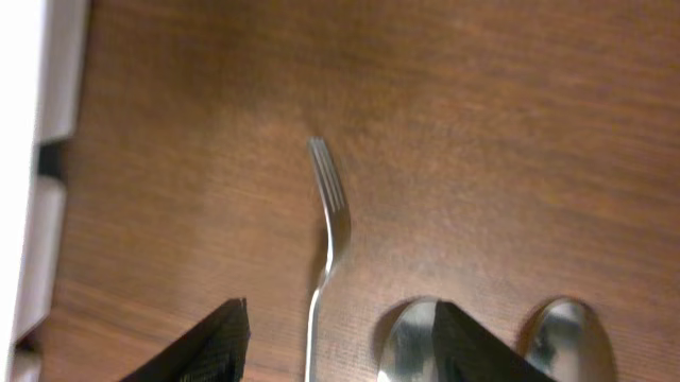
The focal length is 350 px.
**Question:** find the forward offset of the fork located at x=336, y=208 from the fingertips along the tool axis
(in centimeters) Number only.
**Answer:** 7.8

